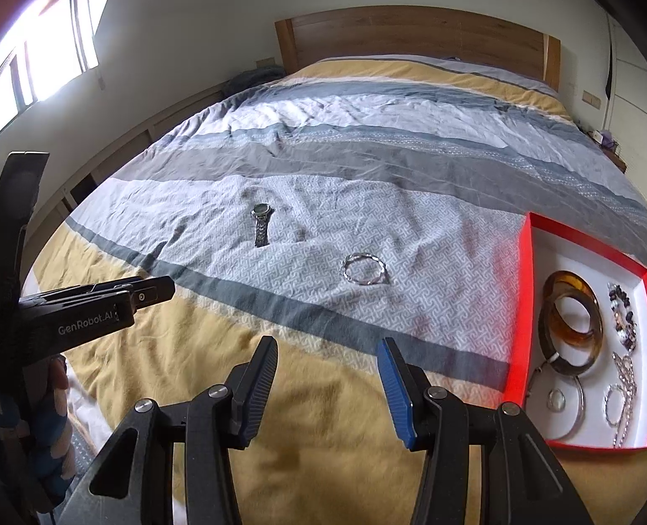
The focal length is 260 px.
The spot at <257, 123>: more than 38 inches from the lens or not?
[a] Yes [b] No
b
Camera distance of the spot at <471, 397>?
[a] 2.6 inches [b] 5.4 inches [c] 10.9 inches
b
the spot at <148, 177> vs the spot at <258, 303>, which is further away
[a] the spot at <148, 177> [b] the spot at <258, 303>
a
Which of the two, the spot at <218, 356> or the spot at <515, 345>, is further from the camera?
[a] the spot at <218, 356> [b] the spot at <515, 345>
a
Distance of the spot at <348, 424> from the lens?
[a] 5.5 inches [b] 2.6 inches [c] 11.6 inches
a
